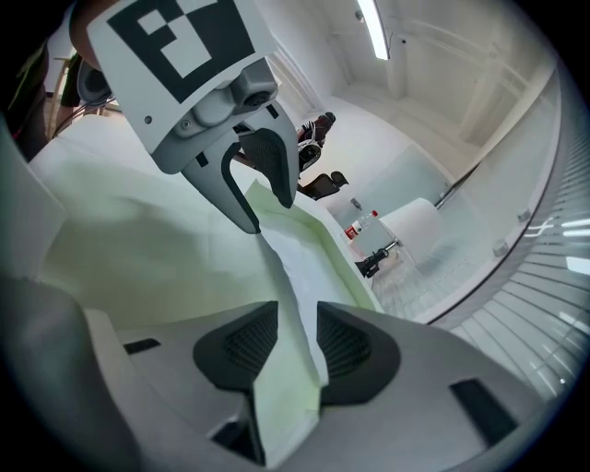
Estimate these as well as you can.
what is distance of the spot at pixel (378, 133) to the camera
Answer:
roughly 1.64 m
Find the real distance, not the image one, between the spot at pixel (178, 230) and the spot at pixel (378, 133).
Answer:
roughly 2.54 m
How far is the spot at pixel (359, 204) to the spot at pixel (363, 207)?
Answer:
roughly 0.08 m
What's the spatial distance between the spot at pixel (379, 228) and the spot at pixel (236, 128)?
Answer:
roughly 1.90 m
